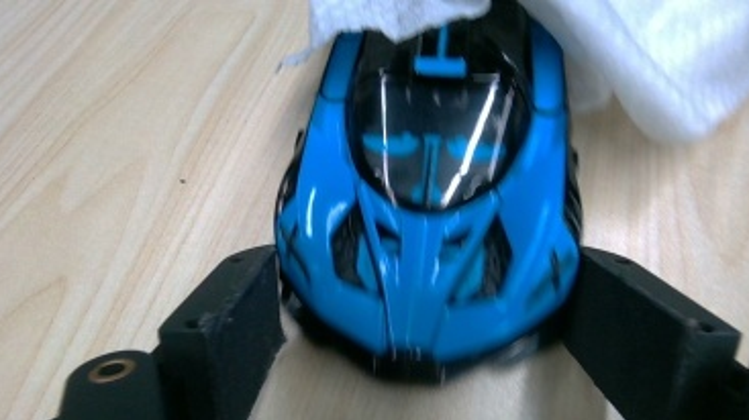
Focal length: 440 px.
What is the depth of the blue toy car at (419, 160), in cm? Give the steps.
True span ≈ 6.9 cm
Endpoints: (404, 41), (446, 363)
Span in pixels = sqrt((446 - 404)^2 + (363 - 41)^2) = 325 px
Depth = focal length * true span / span in pixels = 440 * 6.9 / 325 = 9.3 cm
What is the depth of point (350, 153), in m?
0.093
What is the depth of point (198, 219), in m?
0.128
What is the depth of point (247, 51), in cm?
15.8
